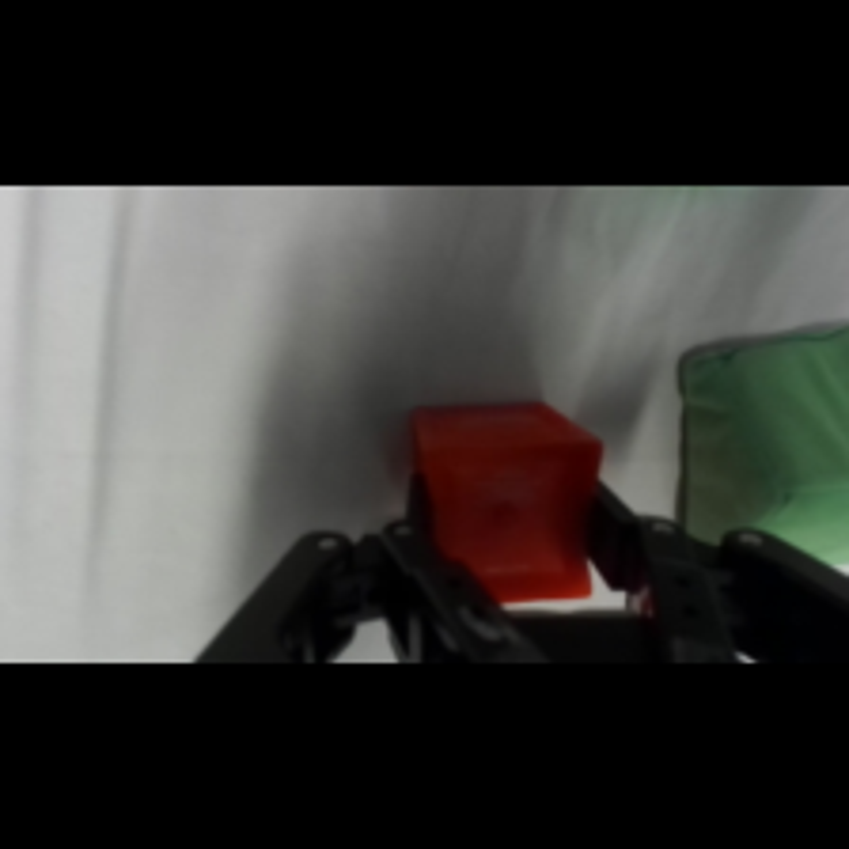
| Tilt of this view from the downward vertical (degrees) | 15 |
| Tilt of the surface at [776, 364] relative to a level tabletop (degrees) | 50 |
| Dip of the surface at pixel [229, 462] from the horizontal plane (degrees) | 0 |
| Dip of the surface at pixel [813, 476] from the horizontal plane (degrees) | 29 |
